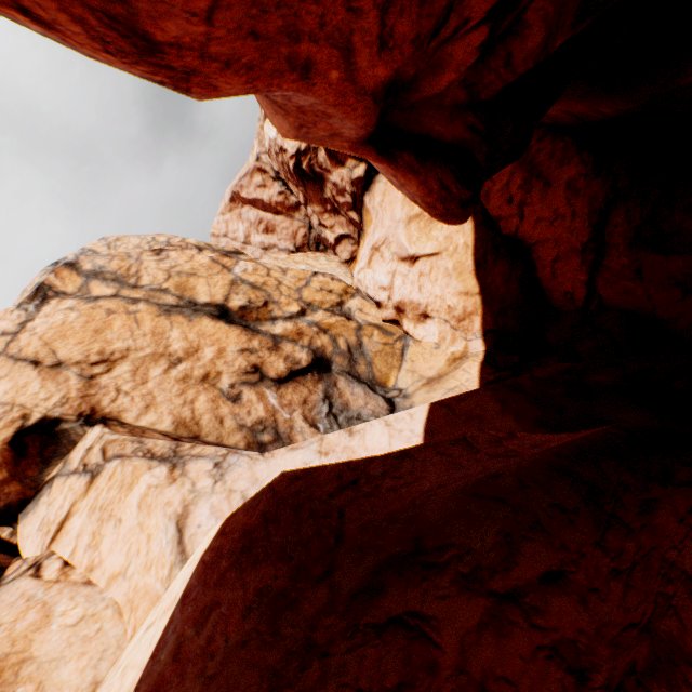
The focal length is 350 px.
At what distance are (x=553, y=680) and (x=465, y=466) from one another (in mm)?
827

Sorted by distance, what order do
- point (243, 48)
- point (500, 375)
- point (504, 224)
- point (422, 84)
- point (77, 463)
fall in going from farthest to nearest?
point (504, 224) → point (500, 375) → point (77, 463) → point (422, 84) → point (243, 48)

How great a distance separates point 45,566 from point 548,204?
1864 cm

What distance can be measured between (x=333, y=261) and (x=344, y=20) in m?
28.7

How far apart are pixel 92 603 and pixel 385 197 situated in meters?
18.9

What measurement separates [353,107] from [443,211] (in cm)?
395

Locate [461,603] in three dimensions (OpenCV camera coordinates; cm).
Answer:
(39, 88, 118)

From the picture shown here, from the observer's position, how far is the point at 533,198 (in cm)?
1313

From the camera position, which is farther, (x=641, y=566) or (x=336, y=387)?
(x=336, y=387)

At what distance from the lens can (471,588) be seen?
1201 millimetres

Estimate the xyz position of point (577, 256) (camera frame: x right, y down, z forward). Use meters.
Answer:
(8.45, -3.25, 12.60)

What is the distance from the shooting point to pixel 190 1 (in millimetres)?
1938

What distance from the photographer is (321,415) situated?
14.9 metres

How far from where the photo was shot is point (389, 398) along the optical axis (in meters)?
16.6

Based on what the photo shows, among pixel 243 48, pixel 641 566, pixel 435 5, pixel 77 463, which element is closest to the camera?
pixel 641 566

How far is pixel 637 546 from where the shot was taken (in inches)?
54.4

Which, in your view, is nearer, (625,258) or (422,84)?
(422,84)

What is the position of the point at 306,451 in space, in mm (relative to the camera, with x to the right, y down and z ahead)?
(-927, 2476, 8125)

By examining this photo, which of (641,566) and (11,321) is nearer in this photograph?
(641,566)

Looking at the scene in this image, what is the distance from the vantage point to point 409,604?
1.17 meters

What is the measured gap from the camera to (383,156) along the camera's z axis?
249 inches

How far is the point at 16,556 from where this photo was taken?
10820 mm

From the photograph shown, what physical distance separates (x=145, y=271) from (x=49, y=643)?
14.6m
